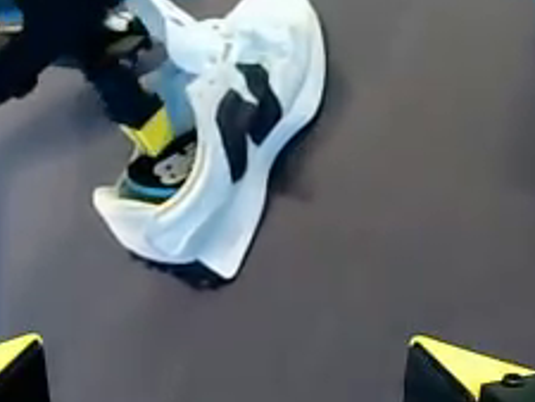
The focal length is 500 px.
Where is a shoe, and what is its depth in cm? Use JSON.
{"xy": [255, 65], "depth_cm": 40.8}
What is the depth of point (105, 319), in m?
0.461
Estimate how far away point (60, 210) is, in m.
0.583
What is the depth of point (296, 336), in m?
0.350
